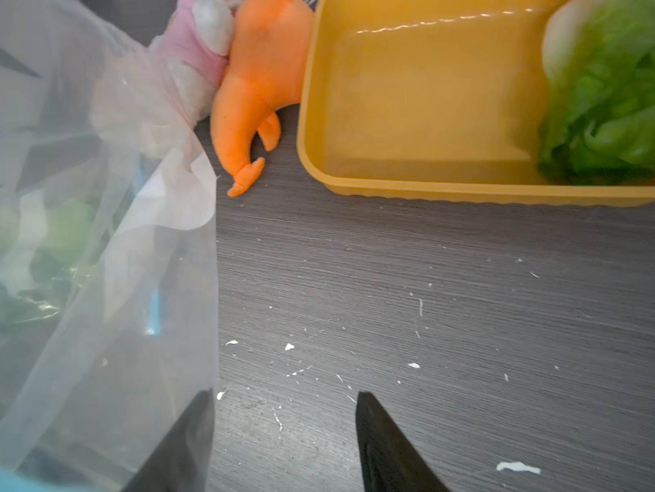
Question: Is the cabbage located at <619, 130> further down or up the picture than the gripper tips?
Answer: Up

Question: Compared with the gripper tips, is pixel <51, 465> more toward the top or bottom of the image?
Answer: Bottom

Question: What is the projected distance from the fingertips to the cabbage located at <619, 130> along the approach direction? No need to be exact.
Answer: About 15 cm

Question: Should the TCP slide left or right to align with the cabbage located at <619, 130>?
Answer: Right

